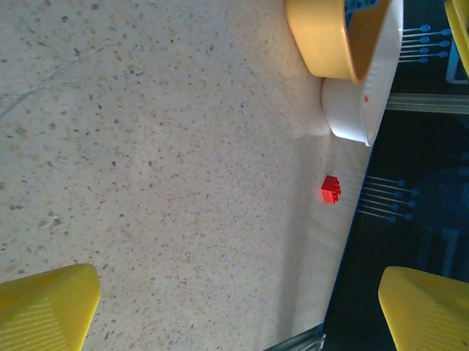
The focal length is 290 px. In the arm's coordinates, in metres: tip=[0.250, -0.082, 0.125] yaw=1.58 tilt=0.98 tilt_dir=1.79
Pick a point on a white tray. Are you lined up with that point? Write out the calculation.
White tray: pixel (352, 117)
Going straight down, the gripper lands at: (66, 201)
Gap right in the picture ≈ 0.374 m
Gap up in the picture ≈ 0.019 m
Picture right, in the arm's axes = (cos(yaw), sin(yaw)) = (cos(1.58), sin(1.58)) = (-0.009, 1.000)
Picture up, in the arm's axes = (-sin(yaw), cos(yaw)) = (-1.000, -0.009)
Move = gap right · picture right + gap up · picture up = 0.374 · (-0.009, 1.000) + 0.019 · (-1.000, -0.009) = (-0.022, 0.374) m
New position = tip + move = (0.250, -0.082) + (-0.022, 0.374) = (0.228, 0.292) m
Length of the move = √((-0.022)² + 0.374²) = 0.375 m
Lined up (within 0.02 m)? 0.375 ≥ 0.02, so no
